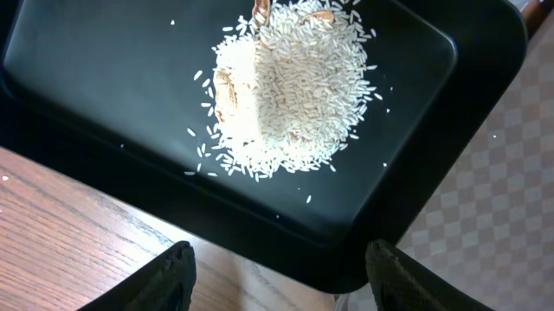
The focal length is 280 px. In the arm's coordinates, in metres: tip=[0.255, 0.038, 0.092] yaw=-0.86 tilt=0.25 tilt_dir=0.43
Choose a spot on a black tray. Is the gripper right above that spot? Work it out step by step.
Black tray: at (102, 64)
Going straight down, the gripper lands at: (267, 174)
Error right in the image ≈ -0.101 m
Error up in the image ≈ 0.071 m
Image right, in the arm's axes = (cos(yaw), sin(yaw)) = (cos(-0.86), sin(-0.86)) = (0.652, -0.758)
Image up, in the arm's axes = (-sin(yaw), cos(yaw)) = (0.758, 0.652)
Move = error right × image right + error up × image up = -0.101 × (0.652, -0.758) + 0.071 × (0.758, 0.652) = (-0.012, 0.123) m
Target = tip + move = (0.255, 0.038) + (-0.012, 0.123) = (0.243, 0.161) m
Distance to move = √((-0.012)² + 0.123²) = 0.124 m
Lined up (within 0.02 m)? 0.124 ≥ 0.02, so no
